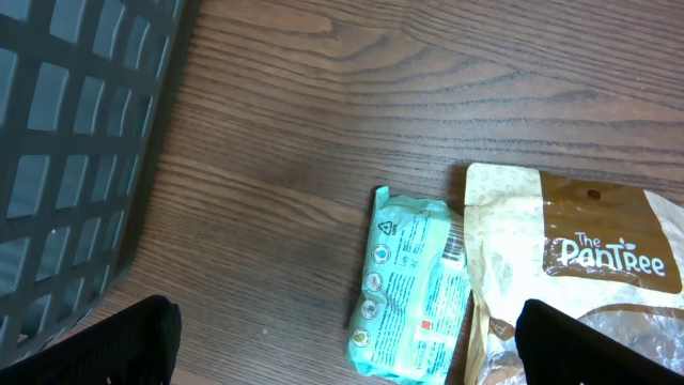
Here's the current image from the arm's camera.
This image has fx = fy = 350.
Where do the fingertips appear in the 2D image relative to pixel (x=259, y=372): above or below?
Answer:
In the 2D image, the fingertips are above pixel (x=259, y=372).
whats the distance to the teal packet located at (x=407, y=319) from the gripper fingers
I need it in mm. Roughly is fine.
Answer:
The distance separating the teal packet located at (x=407, y=319) from the fingertips is 146 mm.
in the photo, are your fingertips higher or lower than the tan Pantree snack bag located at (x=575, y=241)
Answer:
The fingertips are lower in the photo.
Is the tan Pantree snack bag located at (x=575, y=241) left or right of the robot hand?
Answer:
To line up with the tan Pantree snack bag located at (x=575, y=241), the gripper must shift right.
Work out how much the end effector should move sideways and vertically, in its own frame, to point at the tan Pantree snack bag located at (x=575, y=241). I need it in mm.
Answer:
The in-plane displacement from the gripper axis to the tan Pantree snack bag located at (x=575, y=241) amounts to 131 mm to the right and 37 mm down.
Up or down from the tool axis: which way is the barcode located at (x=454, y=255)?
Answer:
For pointing at the barcode located at (x=454, y=255), the required vertical shift in the gripper's own frame is down.
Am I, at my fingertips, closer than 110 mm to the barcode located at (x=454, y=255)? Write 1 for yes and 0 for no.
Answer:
0
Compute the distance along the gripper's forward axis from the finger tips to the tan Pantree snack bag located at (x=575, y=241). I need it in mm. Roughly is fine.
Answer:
Measured along the approach axis, the fingertips are short of the tan Pantree snack bag located at (x=575, y=241) by 91 mm.
